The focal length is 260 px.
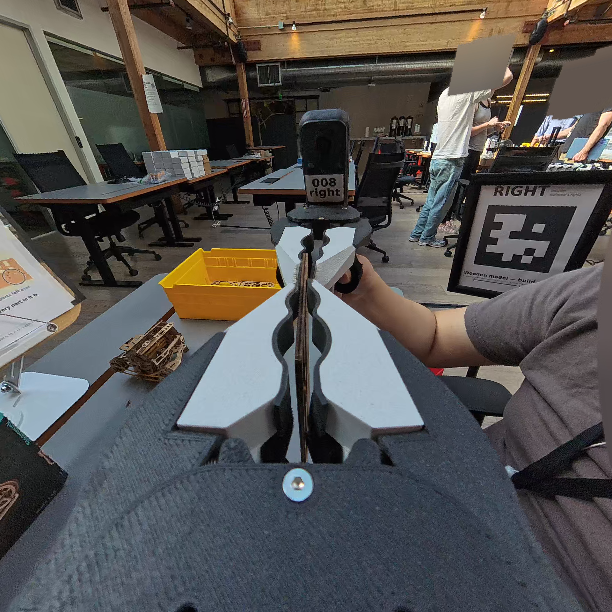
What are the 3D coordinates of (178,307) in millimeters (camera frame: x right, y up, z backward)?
(-295, -3, -597)

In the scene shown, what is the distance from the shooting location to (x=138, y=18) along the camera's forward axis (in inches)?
185.63

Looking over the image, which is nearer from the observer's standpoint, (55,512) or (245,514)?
(245,514)

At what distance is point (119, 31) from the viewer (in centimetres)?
326.4

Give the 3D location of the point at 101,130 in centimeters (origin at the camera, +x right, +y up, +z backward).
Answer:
(-355.8, 305.3, -446.8)

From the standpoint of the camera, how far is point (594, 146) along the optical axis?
248.6 centimetres

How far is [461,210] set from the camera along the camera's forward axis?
302.9cm

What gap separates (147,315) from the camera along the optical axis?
634 millimetres

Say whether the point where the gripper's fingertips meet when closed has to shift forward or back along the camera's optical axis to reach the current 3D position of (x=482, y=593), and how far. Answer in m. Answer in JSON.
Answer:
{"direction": "back", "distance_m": 0.115}

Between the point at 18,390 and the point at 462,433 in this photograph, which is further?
the point at 18,390

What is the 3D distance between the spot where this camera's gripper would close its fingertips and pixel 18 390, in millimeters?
577

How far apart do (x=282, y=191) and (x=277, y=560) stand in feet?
5.78

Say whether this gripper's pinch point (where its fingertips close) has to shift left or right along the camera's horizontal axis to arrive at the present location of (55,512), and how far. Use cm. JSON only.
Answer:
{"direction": "left", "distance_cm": 29.3}

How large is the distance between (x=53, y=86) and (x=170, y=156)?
2.71 metres

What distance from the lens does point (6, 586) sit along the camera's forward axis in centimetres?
25.2

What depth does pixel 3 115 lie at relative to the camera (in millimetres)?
3207

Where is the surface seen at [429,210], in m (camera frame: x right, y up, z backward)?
(1.374, 1.059, -2.848)

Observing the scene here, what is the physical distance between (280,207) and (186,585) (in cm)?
389.8

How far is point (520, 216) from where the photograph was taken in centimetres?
58.0

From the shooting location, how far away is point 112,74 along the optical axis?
460.3 centimetres

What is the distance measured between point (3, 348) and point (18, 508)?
18.8cm

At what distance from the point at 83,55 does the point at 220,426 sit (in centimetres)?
671.6

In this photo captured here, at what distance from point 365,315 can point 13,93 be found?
5.53 metres

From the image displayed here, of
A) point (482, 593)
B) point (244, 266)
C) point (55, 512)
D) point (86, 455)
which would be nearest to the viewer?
point (482, 593)

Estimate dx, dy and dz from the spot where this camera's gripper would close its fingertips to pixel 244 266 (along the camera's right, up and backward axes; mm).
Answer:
(-177, 97, -581)

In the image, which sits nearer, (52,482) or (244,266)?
(52,482)

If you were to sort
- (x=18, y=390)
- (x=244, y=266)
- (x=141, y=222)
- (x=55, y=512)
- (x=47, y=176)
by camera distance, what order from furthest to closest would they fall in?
(x=141, y=222)
(x=47, y=176)
(x=244, y=266)
(x=18, y=390)
(x=55, y=512)
